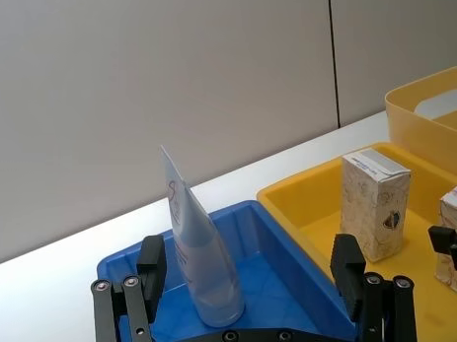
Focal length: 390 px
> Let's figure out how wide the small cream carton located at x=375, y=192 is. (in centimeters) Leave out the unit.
6.5
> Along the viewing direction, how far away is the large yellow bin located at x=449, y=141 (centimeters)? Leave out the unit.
37.2
